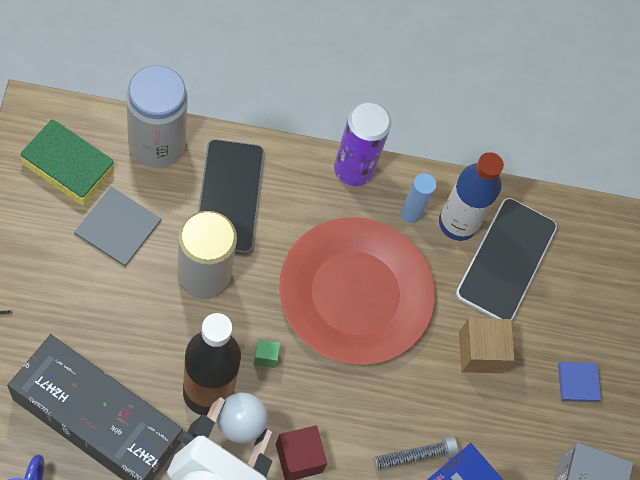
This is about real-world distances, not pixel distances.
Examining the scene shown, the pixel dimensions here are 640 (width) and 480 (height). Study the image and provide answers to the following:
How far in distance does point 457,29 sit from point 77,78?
871mm

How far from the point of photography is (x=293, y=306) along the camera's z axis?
147.4 cm

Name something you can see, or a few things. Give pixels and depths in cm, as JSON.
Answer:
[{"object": "phone", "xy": [506, 260], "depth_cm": 153.9}, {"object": "can", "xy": [206, 254], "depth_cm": 136.9}]

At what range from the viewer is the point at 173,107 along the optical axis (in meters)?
1.42

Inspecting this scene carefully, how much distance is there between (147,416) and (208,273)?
17.6cm

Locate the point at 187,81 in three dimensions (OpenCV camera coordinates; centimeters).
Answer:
(-29.0, -34.7, 266.0)

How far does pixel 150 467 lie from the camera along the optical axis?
52.23 inches

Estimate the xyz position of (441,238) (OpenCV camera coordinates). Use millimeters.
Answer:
(155, -2, 1549)

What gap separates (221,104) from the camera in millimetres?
2648

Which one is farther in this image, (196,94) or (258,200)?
(196,94)

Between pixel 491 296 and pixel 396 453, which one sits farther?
pixel 491 296

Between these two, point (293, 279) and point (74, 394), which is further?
point (293, 279)

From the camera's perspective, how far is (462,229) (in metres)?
1.52

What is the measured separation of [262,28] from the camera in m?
2.74

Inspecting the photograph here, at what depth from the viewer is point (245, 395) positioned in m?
1.28

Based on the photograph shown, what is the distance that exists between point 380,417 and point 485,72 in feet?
4.85

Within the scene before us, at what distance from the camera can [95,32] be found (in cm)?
268.1

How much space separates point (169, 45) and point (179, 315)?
134.2cm
